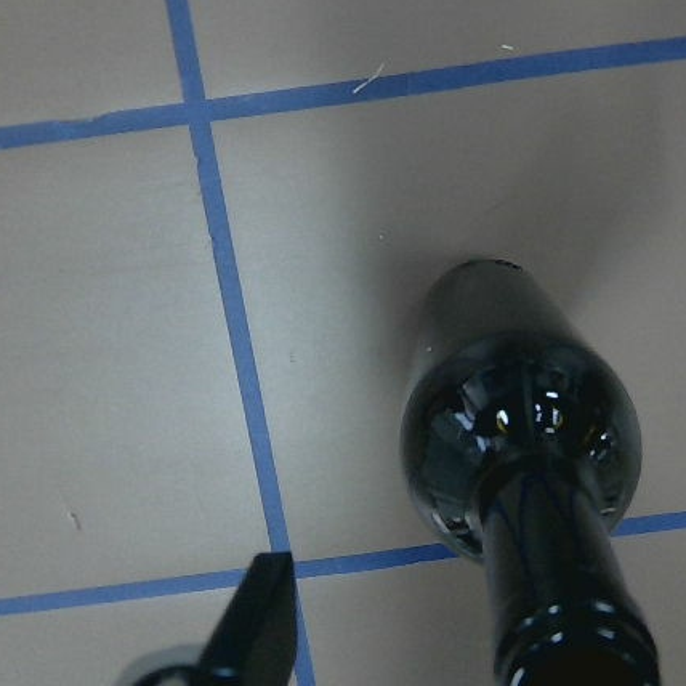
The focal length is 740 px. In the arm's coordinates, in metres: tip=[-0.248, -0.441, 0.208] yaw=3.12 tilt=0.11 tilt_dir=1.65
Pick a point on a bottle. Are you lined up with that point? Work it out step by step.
Bottle: at (520, 433)
Going straight down, the gripper lands at: (505, 570)
Offset right in the picture ~ 0.007 m
Offset up in the picture ~ 0.014 m
Picture right, in the arm's axes = (cos(yaw), sin(yaw)) = (cos(3.12), sin(3.12)) = (-1.000, 0.022)
Picture up, in the arm's axes = (-sin(yaw), cos(yaw)) = (-0.022, -1.000)
Move = offset right * picture right + offset up * picture up = 0.007 * (-1.000, 0.022) + 0.014 * (-0.022, -1.000) = (-0.007, -0.014) m
Target = tip + move = (-0.248, -0.441) + (-0.007, -0.014) = (-0.255, -0.455) m
Distance to move = sqrt((-0.007)**2 + (-0.014)**2) = 0.016 m
Lined up (within 0.02 m)? 0.016 < 0.02, so yes
